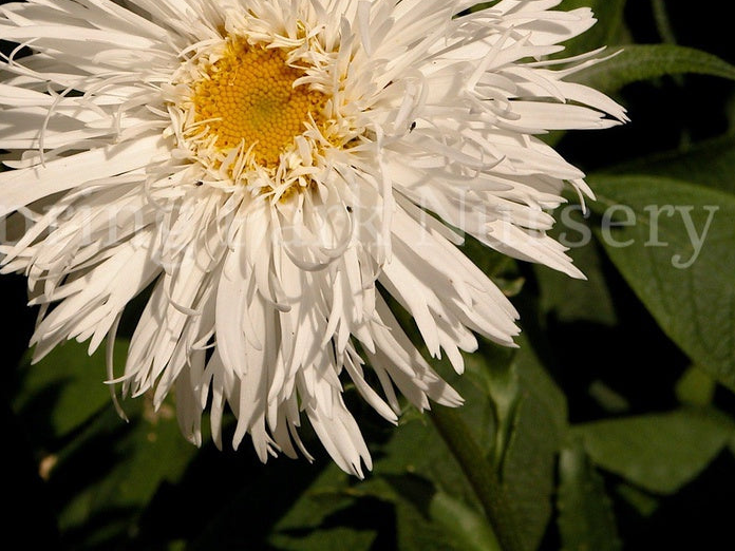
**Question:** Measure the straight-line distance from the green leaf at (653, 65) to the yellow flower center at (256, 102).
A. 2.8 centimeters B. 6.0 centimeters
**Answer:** B.

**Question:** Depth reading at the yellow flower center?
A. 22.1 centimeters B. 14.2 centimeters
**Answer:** A.

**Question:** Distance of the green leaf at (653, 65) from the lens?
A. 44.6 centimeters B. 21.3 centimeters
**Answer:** B.

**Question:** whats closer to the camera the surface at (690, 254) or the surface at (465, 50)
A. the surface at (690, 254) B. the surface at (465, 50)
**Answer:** B.

